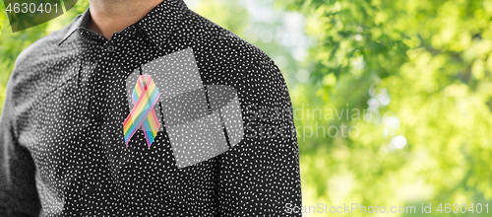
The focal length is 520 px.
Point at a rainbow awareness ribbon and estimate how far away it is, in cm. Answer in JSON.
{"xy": [143, 110], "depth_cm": 81.5}
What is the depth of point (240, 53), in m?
0.81
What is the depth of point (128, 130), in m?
0.81
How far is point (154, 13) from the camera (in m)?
0.84
